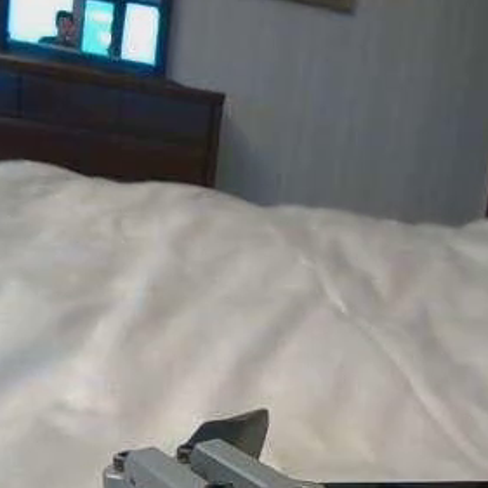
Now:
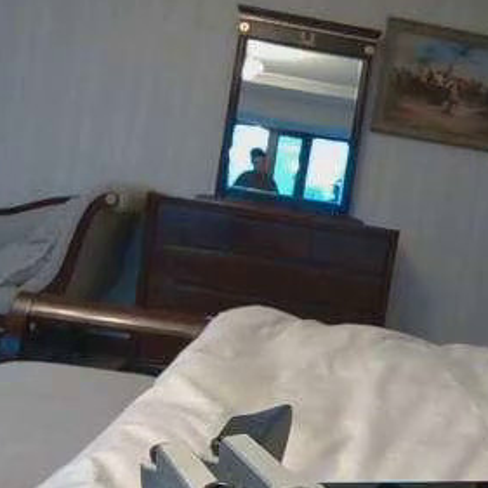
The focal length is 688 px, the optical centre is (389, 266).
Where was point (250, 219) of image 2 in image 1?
[38, 76]
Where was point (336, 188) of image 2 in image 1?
[148, 49]
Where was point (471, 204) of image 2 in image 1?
[306, 67]
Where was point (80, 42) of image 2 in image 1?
out of view
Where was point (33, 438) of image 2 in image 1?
out of view
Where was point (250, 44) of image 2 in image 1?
out of view
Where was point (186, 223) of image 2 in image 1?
out of view
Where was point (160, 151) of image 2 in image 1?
out of view
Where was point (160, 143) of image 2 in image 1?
out of view
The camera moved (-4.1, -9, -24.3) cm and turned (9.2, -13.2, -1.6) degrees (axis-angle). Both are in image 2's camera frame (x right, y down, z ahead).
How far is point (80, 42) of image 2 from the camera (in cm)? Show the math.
Same point in image 1: out of view, so can't triangulate
Depth ~ 342.1 cm
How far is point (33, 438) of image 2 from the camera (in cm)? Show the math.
Same point in image 1: out of view, so can't triangulate
Depth ~ 112.1 cm
